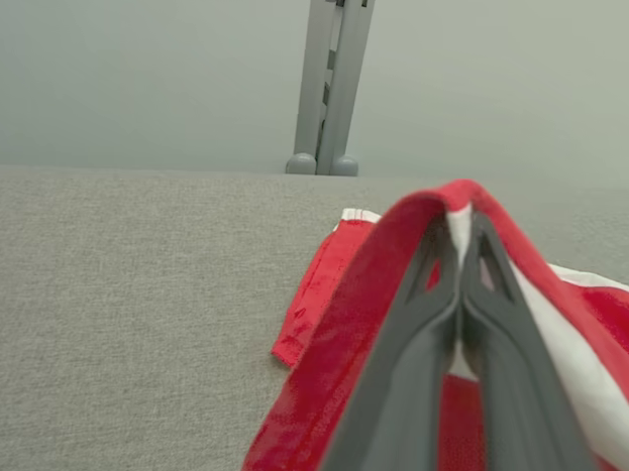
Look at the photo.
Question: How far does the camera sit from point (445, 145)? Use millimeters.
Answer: 791

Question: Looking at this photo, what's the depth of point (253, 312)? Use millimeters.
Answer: 307

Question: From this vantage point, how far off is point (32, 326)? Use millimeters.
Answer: 289

